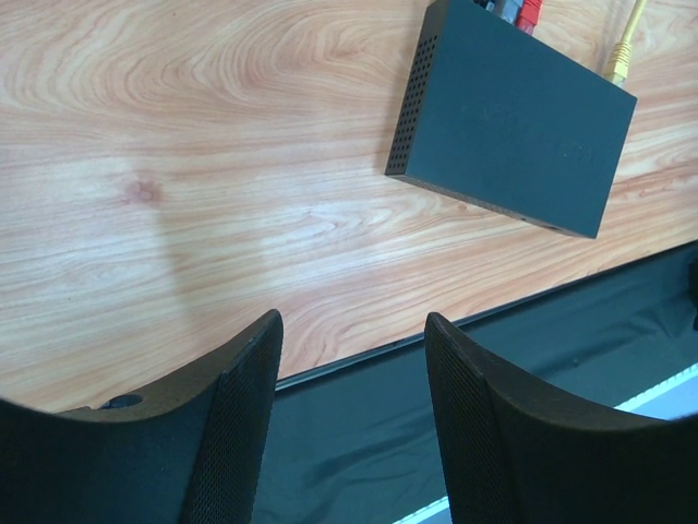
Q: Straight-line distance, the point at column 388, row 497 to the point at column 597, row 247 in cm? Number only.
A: 24.1
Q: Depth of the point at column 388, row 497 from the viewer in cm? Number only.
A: 28.1
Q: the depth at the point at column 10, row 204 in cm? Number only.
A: 18.2
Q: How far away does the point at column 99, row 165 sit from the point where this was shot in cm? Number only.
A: 19.2
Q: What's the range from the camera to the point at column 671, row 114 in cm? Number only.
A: 33.7
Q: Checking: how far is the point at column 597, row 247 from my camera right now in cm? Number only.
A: 32.9
